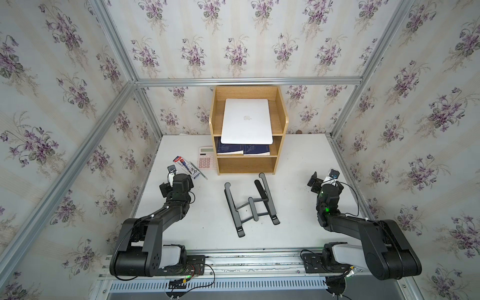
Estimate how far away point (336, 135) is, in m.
1.252
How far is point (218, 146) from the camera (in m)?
0.930
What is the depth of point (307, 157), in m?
1.115
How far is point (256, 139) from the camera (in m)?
0.744
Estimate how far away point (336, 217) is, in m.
0.632
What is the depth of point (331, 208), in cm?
69.7
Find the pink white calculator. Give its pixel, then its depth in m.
(206, 158), 1.081 m
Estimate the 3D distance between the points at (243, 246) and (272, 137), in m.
0.490
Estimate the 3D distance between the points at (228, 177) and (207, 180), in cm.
11.5
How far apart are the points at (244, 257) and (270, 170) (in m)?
0.451
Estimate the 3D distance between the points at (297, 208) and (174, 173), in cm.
60.6
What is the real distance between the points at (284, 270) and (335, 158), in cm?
70.3
